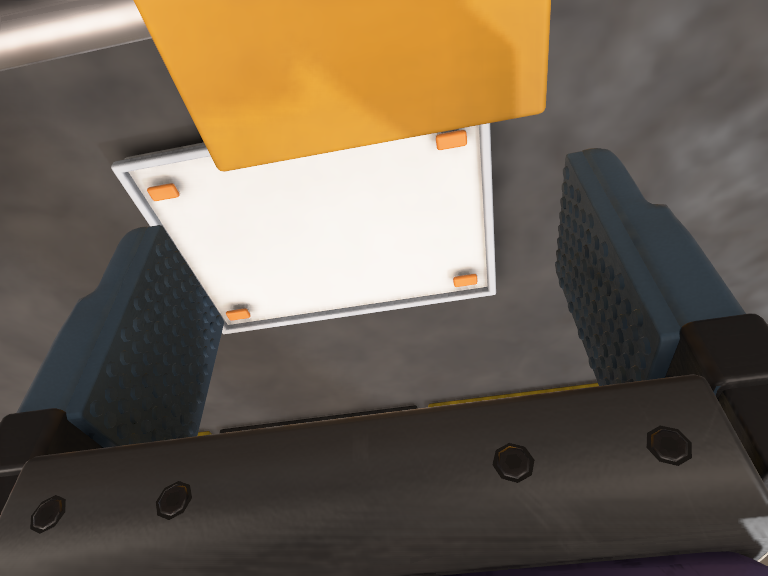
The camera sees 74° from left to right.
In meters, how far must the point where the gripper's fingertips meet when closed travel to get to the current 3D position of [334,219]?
0.218

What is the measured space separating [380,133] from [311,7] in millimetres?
34

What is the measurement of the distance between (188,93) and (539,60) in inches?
3.35

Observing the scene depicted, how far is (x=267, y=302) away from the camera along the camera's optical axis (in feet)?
1.320

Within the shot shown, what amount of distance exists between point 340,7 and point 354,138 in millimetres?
32

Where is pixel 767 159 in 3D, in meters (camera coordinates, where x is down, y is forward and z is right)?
(-0.084, 0.332, 0.251)

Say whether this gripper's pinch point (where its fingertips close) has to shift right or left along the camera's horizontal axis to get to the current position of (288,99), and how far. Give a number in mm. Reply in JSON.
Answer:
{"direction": "left", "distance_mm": 20}

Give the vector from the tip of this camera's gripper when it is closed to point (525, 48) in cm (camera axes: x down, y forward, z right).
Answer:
(-4.6, -1.2, 3.6)

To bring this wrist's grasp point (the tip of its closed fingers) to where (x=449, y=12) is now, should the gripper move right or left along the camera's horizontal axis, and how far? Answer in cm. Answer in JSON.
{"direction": "right", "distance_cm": 1.8}

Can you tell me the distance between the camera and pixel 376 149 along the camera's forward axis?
306 millimetres

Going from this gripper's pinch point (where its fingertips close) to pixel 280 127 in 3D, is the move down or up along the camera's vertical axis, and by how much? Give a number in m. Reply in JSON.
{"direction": "up", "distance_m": 0.031}

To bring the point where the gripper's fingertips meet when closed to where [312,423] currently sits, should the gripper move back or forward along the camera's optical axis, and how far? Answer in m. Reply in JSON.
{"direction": "back", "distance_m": 0.061}

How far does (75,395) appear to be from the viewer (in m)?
0.090

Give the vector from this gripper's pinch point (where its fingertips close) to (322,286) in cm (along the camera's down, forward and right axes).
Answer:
(0.9, 26.0, -4.4)

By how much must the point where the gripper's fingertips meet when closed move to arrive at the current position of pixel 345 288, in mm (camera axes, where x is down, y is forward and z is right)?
(11, 263, -26)

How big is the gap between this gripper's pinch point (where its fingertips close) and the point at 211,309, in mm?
48

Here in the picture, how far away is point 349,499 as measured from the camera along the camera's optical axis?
0.201ft

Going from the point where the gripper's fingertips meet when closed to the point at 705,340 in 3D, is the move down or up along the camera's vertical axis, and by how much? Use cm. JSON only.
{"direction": "down", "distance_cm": 1.8}

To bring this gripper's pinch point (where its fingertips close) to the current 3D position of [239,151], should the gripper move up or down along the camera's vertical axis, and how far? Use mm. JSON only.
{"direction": "up", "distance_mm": 26}

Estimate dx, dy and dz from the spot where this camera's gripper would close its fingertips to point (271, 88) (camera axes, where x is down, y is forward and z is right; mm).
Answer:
(-38, -7, -24)
